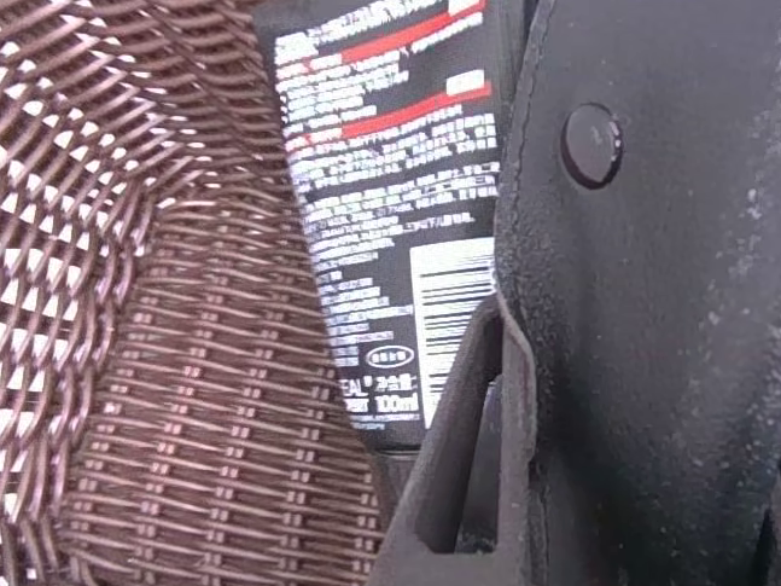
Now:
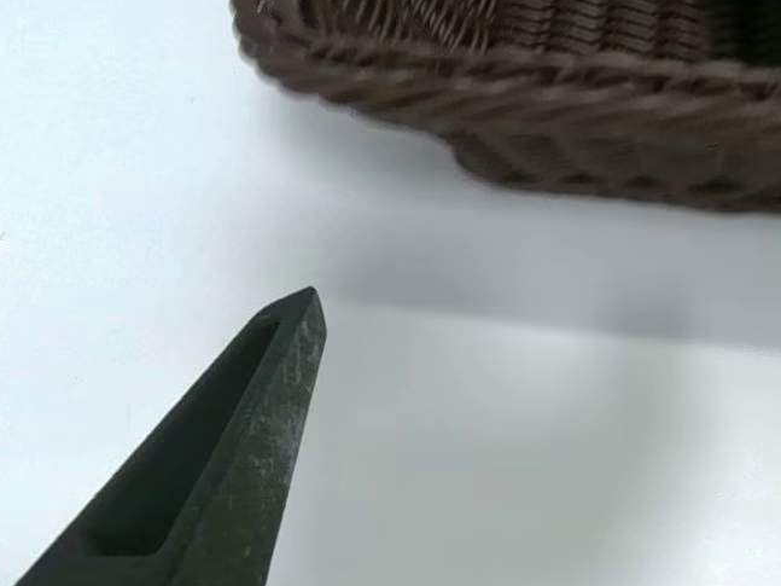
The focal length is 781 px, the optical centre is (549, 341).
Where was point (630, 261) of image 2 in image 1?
out of view
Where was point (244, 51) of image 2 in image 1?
out of view
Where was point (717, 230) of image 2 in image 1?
out of view
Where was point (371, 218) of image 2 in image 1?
out of view
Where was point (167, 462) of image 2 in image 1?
on the gripper
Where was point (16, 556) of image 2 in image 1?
out of view
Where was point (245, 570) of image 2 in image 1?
on the gripper
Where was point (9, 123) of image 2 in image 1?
out of view
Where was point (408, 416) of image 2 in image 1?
out of view
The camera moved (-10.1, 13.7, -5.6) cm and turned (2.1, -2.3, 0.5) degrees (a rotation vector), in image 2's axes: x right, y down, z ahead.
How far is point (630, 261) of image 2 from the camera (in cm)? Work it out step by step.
In image 1: out of view, so can't triangulate
Depth by eye ≈ 26.2 cm
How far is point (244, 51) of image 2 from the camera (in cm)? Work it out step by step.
In image 1: out of view, so can't triangulate
Depth by eye ≈ 18.6 cm
